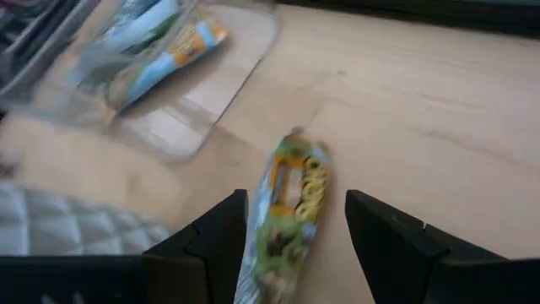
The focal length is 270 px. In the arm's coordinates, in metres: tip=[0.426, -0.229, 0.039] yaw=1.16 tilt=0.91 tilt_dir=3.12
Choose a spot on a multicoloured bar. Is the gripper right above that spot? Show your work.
Multicoloured bar: pixel (291, 198)
Where the gripper would land: (321, 217)
Gap right in the picture ≈ -0.013 m
Gap up in the picture ≈ 0.009 m
Picture right, in the arm's axes = (cos(yaw), sin(yaw)) = (cos(1.16), sin(1.16)) = (0.399, 0.917)
Picture up, in the arm's axes = (-sin(yaw), cos(yaw)) = (-0.917, 0.399)
Move = gap right * picture right + gap up * picture up = -0.013 * (0.399, 0.917) + 0.009 * (-0.917, 0.399) = (-0.013, -0.008) m
New position = tip + move = (0.426, -0.229) + (-0.013, -0.008) = (0.413, -0.237) m
Length of the move = sqrt((-0.013)^2 + (-0.008)^2) = 0.015 m
Lined up (within 0.02 m)? 0.015 < 0.02, so yes
